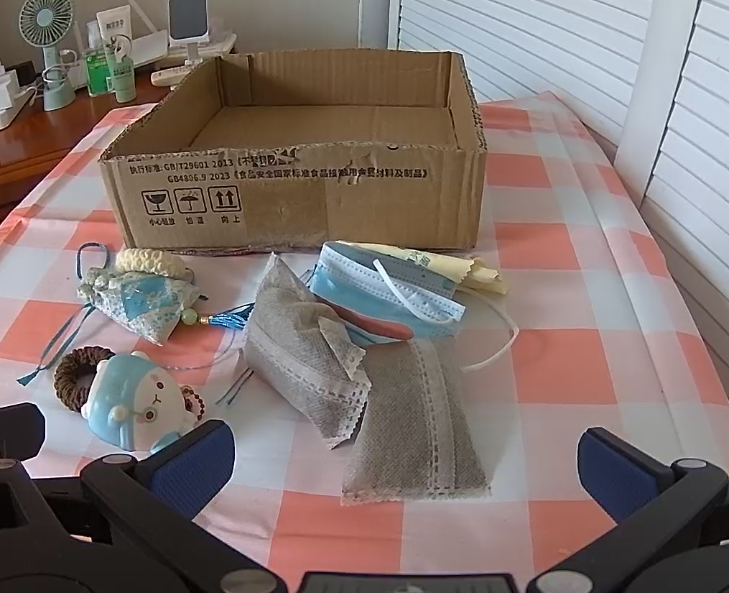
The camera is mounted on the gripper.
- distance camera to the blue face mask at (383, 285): 28.3 centimetres
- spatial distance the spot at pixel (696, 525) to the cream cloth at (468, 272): 22.8 centimetres
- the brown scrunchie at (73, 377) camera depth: 27.4 centimetres
